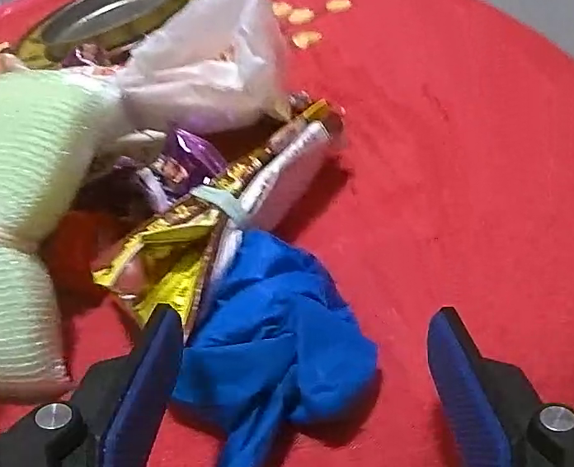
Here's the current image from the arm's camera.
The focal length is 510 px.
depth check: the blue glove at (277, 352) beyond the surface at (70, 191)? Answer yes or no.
No.
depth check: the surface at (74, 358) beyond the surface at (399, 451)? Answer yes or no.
Yes.
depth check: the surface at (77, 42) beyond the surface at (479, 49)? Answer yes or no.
Yes.
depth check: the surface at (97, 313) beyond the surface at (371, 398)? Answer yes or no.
Yes.
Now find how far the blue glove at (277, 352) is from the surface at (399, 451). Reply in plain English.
The actual distance between the surface at (399, 451) and the blue glove at (277, 352) is close to 48 millimetres.
